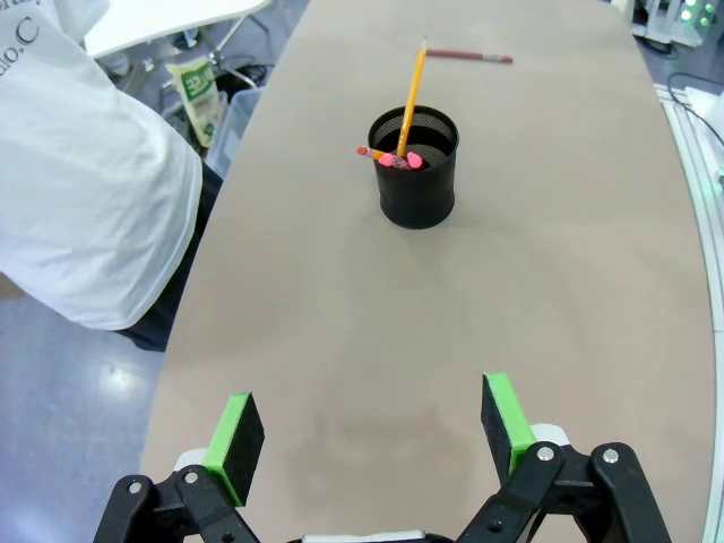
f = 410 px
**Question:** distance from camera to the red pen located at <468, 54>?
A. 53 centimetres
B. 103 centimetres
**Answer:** A.

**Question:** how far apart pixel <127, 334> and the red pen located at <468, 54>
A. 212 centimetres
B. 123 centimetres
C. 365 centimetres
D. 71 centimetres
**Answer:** D.

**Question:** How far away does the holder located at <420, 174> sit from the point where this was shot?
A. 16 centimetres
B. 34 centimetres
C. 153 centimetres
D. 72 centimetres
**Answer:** B.

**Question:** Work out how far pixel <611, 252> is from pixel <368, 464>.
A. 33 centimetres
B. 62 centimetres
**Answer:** A.

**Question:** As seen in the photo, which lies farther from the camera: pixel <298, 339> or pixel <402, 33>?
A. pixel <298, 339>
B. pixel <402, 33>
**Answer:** B.

